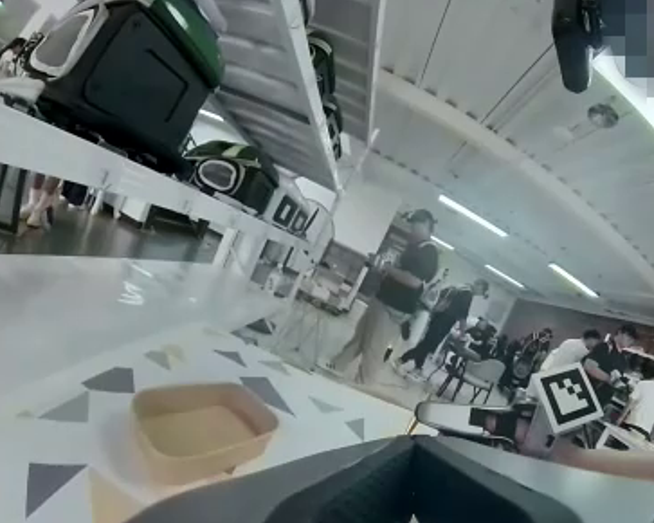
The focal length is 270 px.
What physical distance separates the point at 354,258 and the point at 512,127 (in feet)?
12.844

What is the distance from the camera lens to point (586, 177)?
1908 mm

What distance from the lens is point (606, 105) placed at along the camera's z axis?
93.6 cm

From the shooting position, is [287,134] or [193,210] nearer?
[193,210]

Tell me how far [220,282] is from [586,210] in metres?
3.589

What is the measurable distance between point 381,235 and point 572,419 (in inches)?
213.61

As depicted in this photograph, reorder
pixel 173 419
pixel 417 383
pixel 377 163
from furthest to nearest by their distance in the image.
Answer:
pixel 377 163
pixel 417 383
pixel 173 419

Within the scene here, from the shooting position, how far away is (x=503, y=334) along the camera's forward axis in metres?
3.905

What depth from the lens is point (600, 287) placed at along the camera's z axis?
3.017m

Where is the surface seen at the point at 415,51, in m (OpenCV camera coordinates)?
(0.658, -1.911, 2.081)

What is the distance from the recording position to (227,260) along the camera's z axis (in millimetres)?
2126

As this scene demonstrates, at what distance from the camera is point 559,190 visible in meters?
2.220

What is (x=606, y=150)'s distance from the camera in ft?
4.876

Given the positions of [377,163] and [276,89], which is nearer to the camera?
[276,89]

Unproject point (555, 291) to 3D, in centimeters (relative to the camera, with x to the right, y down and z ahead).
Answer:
(403.9, 44.7, 371.7)

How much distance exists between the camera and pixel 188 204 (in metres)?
0.549

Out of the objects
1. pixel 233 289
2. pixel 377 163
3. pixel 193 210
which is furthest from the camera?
pixel 377 163

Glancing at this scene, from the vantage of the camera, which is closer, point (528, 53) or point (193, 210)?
point (193, 210)

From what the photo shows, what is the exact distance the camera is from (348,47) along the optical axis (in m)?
1.089

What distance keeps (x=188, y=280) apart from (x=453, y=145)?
3177 mm

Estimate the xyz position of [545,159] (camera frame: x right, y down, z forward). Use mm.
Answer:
(2151, -1153, 2167)

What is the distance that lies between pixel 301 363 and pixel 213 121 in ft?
16.609

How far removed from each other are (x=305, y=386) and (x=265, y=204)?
92.6 cm
